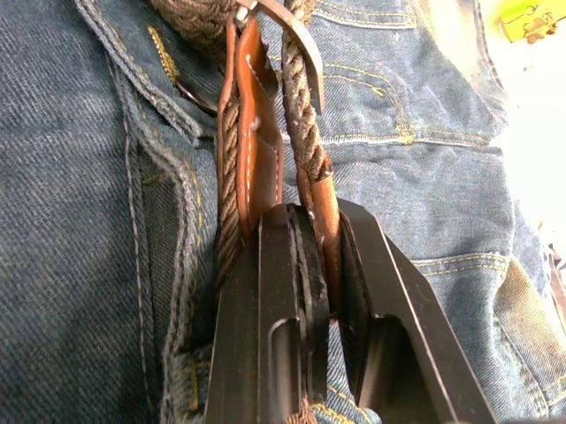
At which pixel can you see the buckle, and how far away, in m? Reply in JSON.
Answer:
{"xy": [307, 44], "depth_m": 0.080}

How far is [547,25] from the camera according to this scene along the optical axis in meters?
0.394

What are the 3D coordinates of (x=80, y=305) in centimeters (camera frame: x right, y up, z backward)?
(-5.0, -2.4, -8.6)

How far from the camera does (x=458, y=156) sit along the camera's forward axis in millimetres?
244

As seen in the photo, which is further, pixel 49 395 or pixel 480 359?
pixel 480 359

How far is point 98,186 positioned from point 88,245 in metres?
0.016

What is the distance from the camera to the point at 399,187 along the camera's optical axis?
20.5 cm

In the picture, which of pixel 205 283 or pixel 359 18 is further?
pixel 359 18

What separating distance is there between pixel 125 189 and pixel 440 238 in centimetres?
20.1

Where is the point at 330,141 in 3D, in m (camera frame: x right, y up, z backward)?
(0.022, 0.032, -0.166)

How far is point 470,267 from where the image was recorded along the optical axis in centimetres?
22.4

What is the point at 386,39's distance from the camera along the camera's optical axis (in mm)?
230

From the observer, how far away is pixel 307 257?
70 millimetres

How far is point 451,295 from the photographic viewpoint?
222 mm

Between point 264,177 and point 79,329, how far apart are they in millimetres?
60

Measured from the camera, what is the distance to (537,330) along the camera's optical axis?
0.230 meters

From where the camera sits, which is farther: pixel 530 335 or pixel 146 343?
pixel 530 335

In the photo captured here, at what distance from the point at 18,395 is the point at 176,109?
0.256 feet
